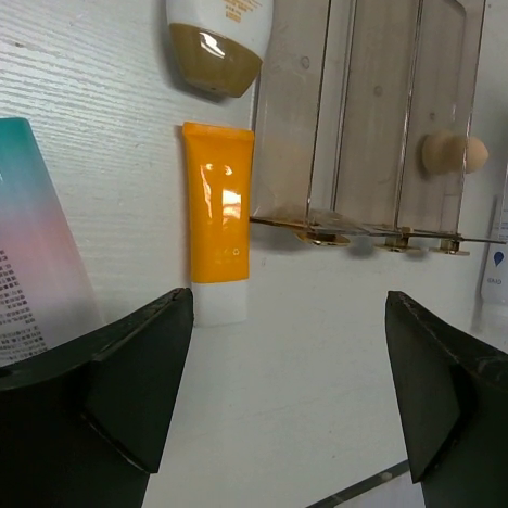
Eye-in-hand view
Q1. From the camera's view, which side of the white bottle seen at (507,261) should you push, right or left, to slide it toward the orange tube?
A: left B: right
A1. B

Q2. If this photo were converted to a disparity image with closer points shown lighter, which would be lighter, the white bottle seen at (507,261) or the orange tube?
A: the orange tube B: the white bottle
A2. A

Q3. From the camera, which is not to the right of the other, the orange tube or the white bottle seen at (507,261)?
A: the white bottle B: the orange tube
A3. B

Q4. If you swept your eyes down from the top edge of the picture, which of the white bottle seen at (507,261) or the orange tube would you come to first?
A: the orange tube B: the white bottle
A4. A

